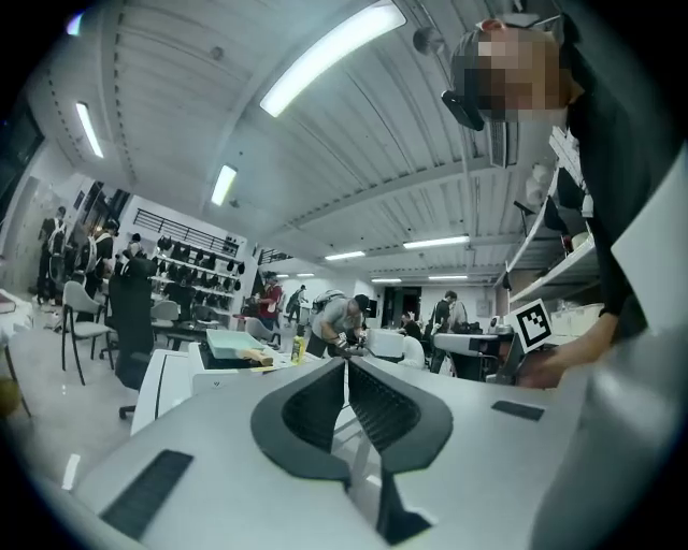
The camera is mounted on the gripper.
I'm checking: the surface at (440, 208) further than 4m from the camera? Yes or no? No
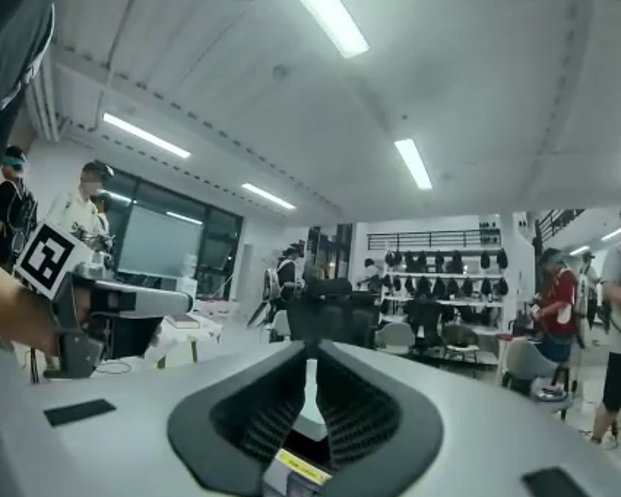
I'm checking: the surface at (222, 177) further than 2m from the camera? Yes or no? Yes
